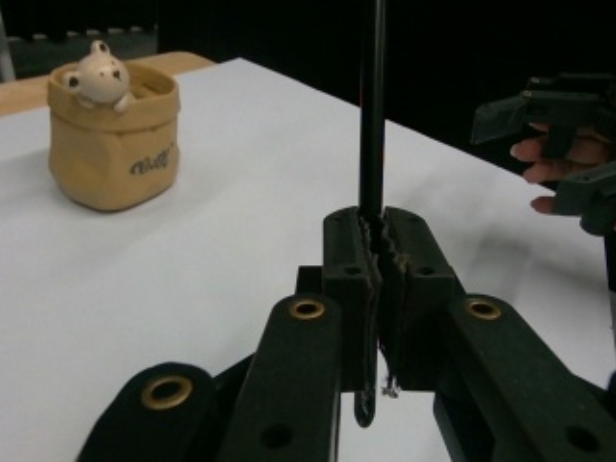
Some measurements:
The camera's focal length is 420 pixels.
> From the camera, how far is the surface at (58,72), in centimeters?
26.5 centimeters
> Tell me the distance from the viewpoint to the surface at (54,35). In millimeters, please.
2057 millimeters
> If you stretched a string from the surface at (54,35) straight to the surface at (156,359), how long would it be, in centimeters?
238.2 centimeters
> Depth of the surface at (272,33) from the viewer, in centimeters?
93.9 centimeters
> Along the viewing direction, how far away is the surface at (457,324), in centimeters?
6.6 centimeters
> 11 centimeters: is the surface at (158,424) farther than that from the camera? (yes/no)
no
